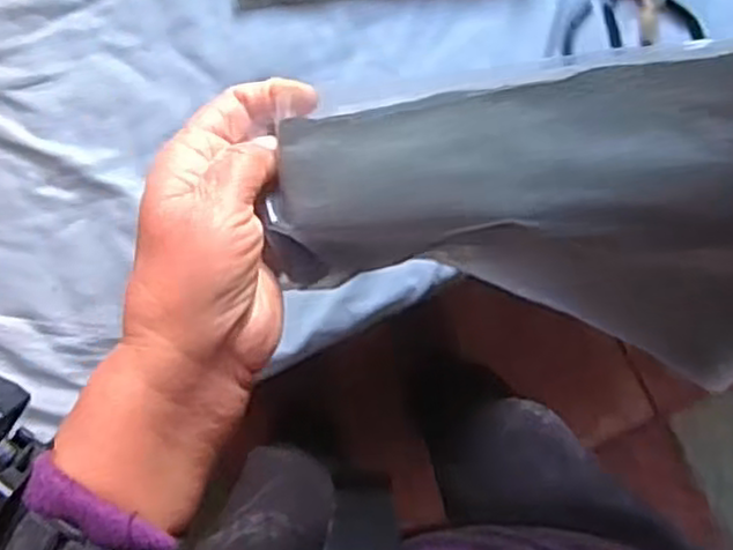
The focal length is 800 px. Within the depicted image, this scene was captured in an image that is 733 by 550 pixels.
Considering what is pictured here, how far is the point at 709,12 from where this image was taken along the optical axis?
30.28 inches

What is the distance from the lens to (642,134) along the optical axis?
0.945 feet

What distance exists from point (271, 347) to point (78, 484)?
0.086m

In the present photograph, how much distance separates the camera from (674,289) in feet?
1.454

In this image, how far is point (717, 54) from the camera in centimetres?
27.3

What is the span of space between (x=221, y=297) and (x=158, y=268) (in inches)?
1.02

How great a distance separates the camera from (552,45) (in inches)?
29.91

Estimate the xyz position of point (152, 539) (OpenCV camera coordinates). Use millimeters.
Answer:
(-78, 91, 297)

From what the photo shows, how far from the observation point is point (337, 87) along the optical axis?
2.450 ft

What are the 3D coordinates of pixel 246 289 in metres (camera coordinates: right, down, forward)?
(-0.046, 0.004, 0.303)

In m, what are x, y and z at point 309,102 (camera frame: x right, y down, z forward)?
(-0.025, -0.072, 0.328)

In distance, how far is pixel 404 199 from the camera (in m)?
0.310

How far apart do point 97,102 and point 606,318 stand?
473 mm

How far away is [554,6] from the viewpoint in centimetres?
75.3

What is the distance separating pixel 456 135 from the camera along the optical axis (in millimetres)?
300
